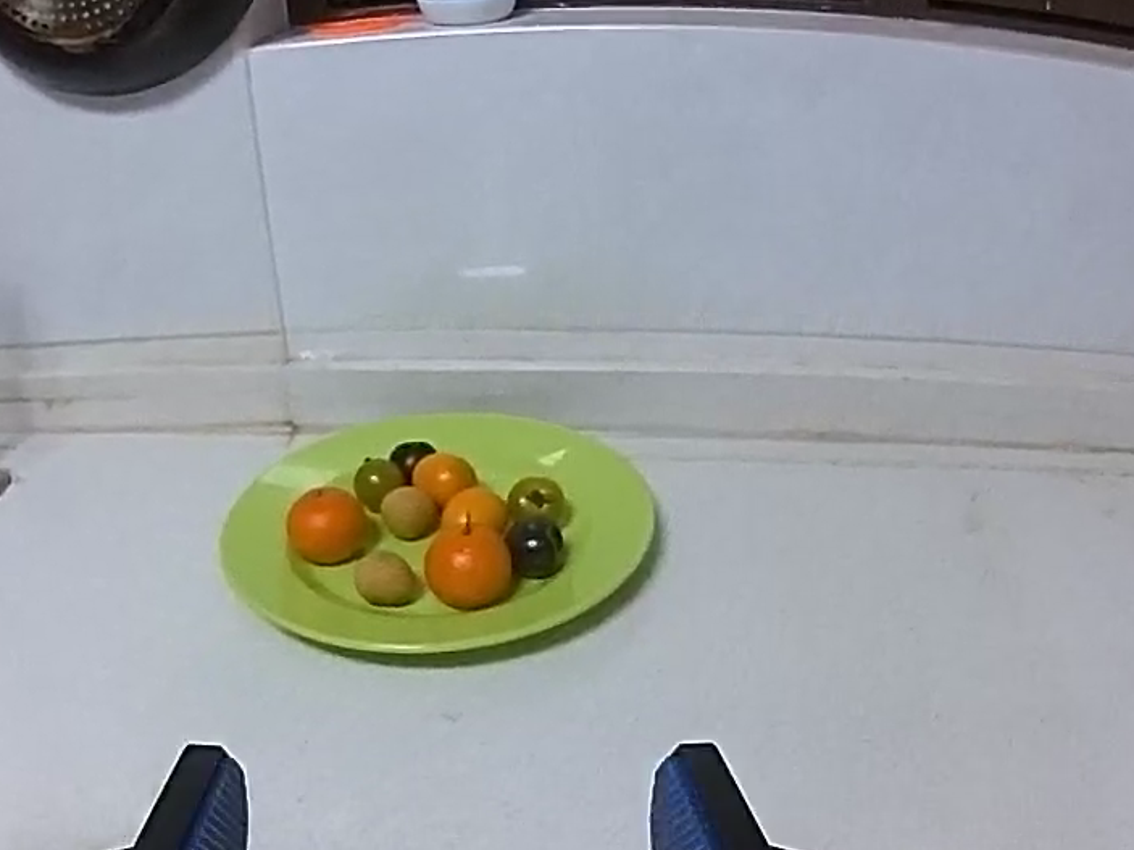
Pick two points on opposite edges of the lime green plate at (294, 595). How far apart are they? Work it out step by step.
Real size ≈ 21.7 cm
Opposite edges: (219, 547), (654, 524)
Size in the image = √((654 - 219)² + (547 - 524)²) = 436 px
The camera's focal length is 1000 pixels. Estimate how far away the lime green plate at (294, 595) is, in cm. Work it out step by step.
Distance = focal length · real size / size in the image = 1000 · 21.7 / 436 = 49.8 cm
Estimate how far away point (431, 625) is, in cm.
43.0
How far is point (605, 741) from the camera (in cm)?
38.1
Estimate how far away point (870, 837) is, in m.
0.323
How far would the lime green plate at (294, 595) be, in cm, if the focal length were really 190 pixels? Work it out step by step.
Distance = focal length · real size / size in the image = 190 · 21.7 / 436 = 9.5 cm
